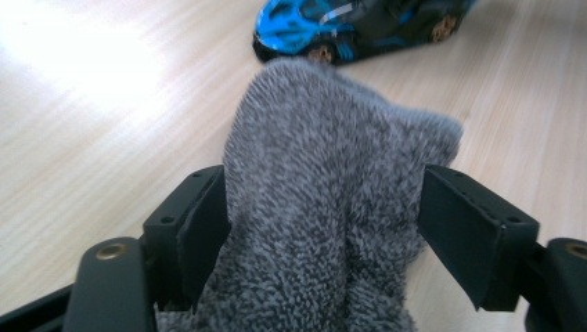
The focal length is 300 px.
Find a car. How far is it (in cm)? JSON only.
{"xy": [335, 31], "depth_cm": 17.7}
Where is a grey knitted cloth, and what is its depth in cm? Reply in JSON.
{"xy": [328, 152], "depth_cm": 10.7}
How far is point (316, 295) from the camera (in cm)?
8.4
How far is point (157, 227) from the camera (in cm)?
6.5
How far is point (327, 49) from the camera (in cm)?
18.0
